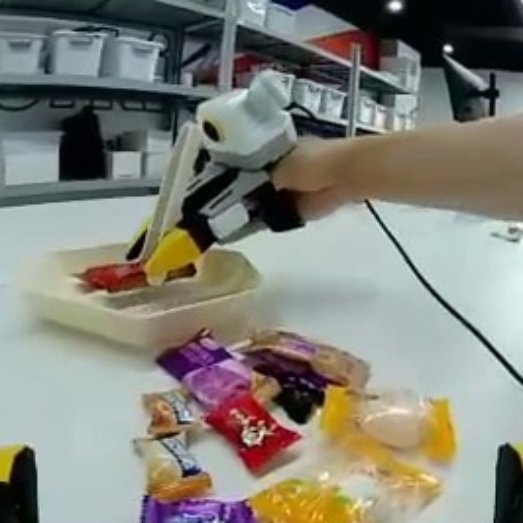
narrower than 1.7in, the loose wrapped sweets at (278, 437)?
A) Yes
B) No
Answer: A)
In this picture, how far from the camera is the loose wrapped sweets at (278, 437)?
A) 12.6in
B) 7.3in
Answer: B)
